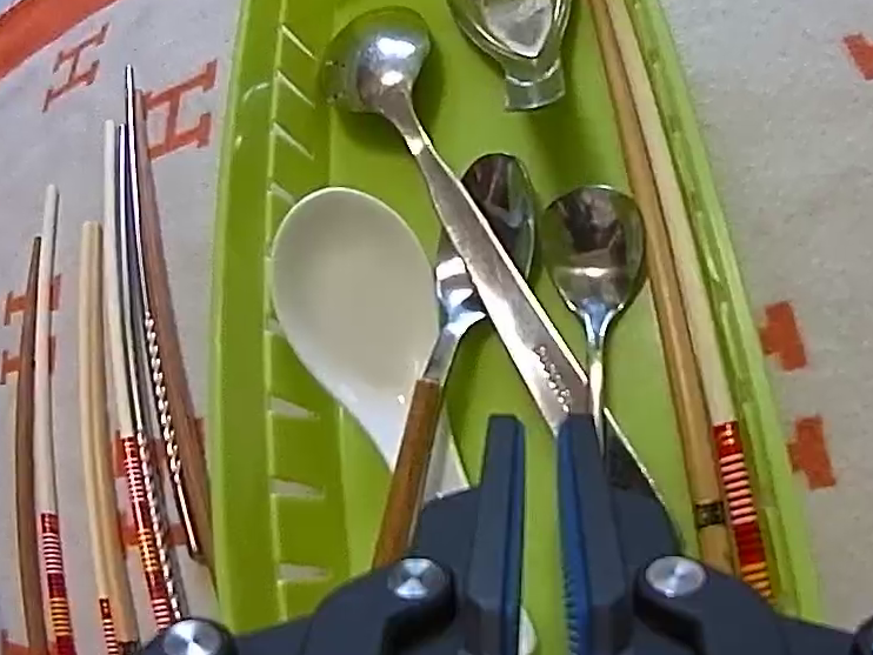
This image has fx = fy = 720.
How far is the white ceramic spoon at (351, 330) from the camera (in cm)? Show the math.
True size ≈ 4.0 cm
Edge pixels: (307, 367), (430, 265)
Size in pixels = √((430 − 307)² + (367 − 265)²) = 160 px
Distance from the camera = focal length × true size / size in pixels = 720 × 4.0 / 160 = 18.0 cm
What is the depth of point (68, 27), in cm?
33.9
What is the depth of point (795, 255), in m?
0.168
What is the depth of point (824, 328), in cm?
15.9
